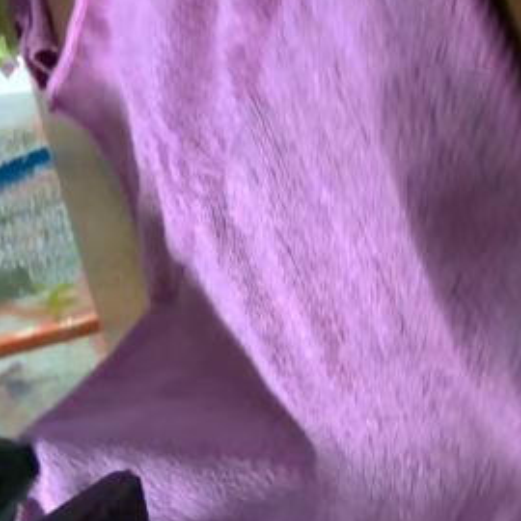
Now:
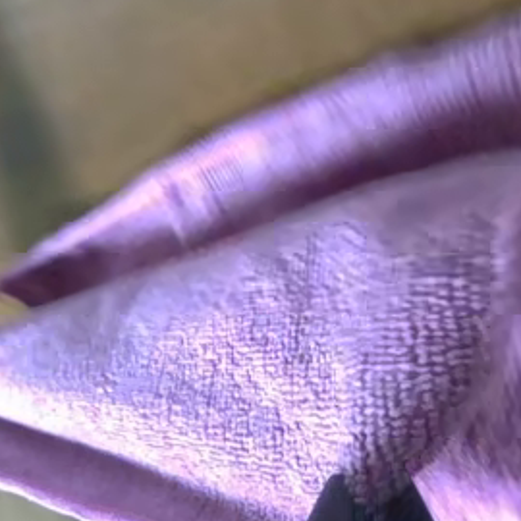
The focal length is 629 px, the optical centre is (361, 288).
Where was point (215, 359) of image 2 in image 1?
out of view
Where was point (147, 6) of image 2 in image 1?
out of view
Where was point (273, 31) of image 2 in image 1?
out of view
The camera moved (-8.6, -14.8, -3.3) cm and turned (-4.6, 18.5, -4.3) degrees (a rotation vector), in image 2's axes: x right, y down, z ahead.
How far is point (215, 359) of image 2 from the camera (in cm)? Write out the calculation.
Same point in image 1: out of view, so can't triangulate
Depth by eye ≈ 14.2 cm
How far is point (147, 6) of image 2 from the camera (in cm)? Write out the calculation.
Same point in image 1: out of view, so can't triangulate
Depth by eye ≈ 20.1 cm
